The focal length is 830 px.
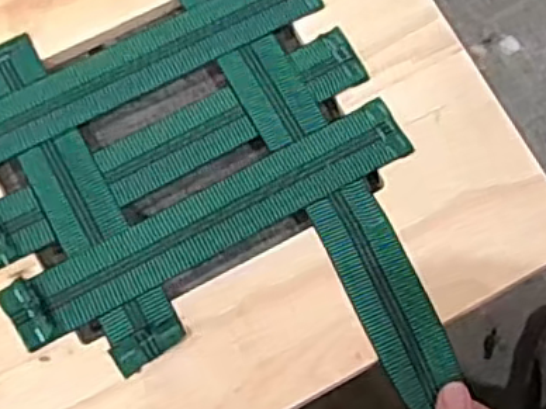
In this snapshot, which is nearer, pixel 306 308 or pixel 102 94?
pixel 306 308

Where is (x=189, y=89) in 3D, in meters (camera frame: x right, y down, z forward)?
(-0.058, -0.081, 0.607)

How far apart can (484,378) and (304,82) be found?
584 mm

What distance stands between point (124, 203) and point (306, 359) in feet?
0.55

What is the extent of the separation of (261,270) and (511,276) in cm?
16.5

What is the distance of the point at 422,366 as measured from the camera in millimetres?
520

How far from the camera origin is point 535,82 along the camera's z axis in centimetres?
59.1

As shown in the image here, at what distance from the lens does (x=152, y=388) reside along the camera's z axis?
52.4 centimetres

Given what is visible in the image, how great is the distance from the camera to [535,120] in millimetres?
583

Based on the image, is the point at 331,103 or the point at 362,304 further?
the point at 331,103

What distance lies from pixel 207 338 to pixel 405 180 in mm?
169

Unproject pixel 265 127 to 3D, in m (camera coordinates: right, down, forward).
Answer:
(-0.004, -0.053, 0.586)

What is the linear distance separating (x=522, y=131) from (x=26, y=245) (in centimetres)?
34.7

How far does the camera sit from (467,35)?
613 millimetres

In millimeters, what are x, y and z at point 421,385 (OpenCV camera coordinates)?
(95, 116, 517)

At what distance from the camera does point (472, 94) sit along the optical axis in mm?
576

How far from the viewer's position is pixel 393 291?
0.53 metres

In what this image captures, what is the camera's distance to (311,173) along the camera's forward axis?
57.0cm

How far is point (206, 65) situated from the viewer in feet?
2.01

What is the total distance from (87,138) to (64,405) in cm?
18.5
